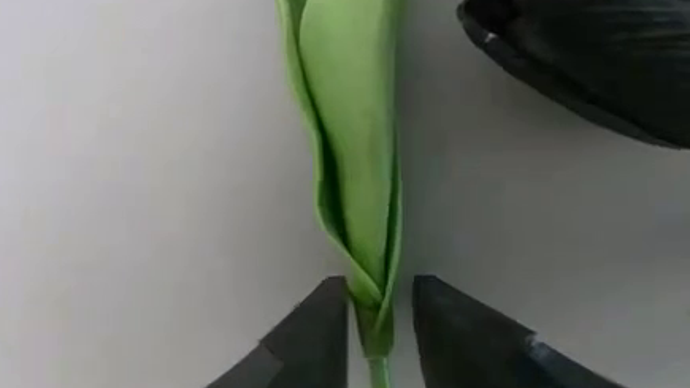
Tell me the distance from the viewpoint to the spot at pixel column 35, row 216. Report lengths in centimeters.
Approx. 10.7 centimeters
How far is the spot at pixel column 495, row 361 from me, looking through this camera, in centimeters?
Approx. 6.8 centimeters
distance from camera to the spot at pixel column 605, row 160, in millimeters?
Approx. 90 millimeters
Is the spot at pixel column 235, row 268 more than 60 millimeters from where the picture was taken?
Yes
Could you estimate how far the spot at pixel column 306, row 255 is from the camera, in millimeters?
Approx. 103 millimeters
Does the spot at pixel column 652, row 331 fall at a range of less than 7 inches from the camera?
Yes
